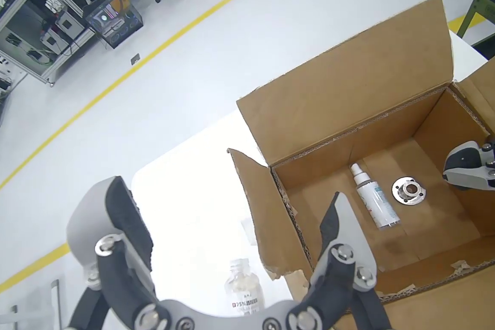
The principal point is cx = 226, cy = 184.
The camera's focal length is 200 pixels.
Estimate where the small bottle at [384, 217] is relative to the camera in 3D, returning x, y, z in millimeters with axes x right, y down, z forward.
(283, 61, 363)

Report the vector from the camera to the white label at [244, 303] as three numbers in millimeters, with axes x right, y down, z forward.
(32, 266, 448)

